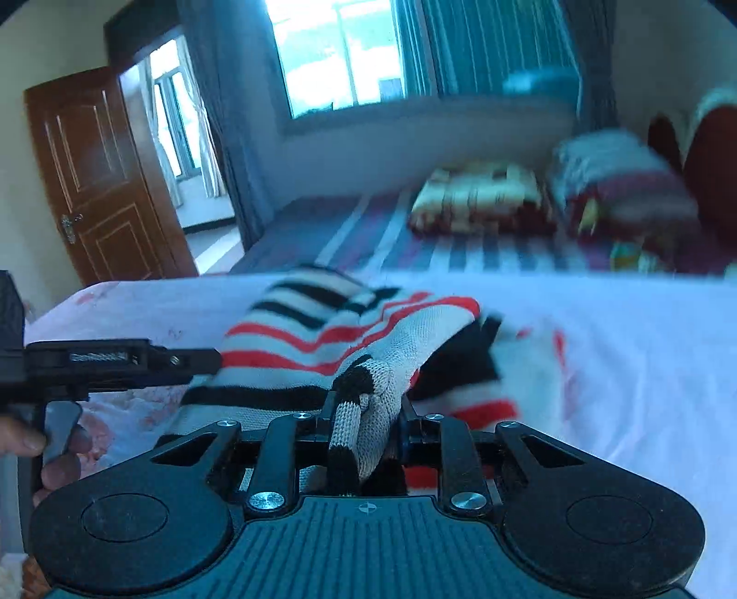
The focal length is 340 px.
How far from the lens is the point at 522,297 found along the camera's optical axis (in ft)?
1.071

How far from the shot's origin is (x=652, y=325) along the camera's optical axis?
250mm

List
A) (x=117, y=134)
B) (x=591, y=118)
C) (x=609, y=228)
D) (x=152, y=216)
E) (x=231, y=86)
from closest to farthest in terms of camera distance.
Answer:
(x=609, y=228), (x=591, y=118), (x=231, y=86), (x=117, y=134), (x=152, y=216)

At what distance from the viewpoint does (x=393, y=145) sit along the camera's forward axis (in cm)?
152.9

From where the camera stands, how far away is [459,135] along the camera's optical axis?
4.678ft

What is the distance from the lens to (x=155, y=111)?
2.714 metres

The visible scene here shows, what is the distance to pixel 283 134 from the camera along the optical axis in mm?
1621

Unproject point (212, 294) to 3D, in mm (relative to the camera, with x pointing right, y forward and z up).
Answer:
(-219, 454, 35)

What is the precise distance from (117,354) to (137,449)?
14.7 centimetres

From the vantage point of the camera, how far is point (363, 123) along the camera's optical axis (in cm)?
150.2

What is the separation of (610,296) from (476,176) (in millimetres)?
1062

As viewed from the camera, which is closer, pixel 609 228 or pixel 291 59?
pixel 609 228

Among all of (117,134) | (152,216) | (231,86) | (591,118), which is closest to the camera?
(591,118)

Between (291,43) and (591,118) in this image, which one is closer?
(591,118)

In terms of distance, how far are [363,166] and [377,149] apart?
113mm

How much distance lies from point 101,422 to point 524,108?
71.53 inches

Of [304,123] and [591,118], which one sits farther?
[304,123]

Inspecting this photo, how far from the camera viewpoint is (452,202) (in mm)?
1049

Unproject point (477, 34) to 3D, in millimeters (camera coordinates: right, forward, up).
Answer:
(572, 1244, 1470)

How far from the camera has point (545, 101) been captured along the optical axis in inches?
49.14

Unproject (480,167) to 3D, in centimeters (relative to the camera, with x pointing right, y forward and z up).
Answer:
(47.8, 128.6, 63.5)

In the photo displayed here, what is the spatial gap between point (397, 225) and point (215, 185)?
112.90 inches

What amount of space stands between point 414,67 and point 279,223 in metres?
1.060
